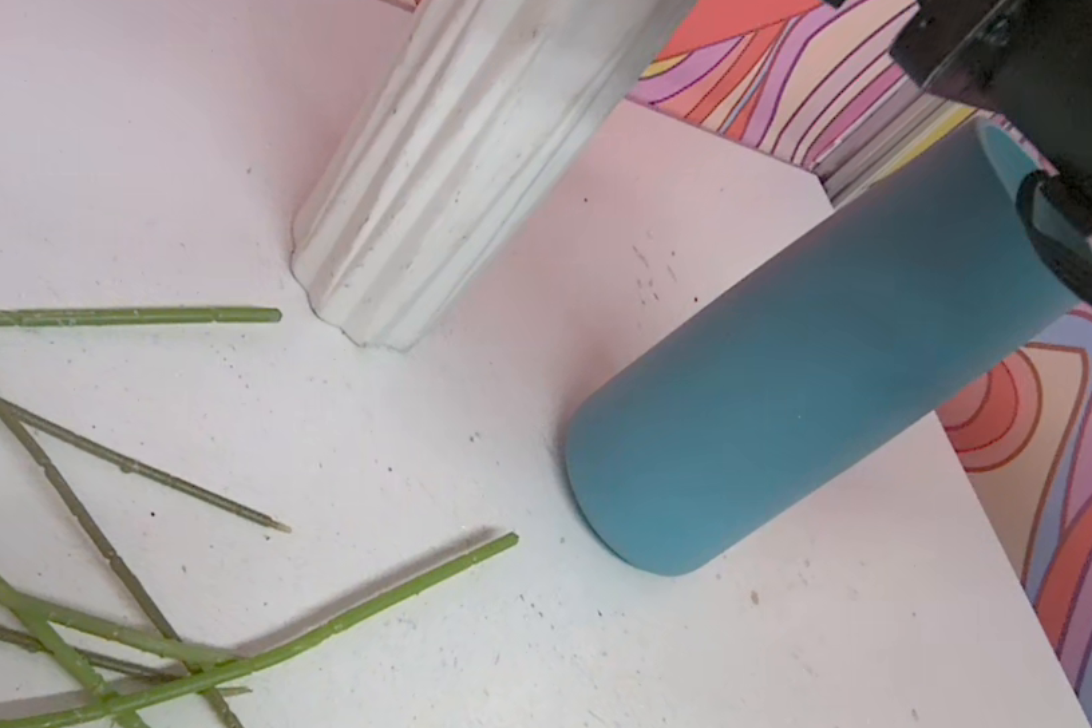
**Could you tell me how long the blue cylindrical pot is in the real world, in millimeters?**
206

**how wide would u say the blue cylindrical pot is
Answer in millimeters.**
83

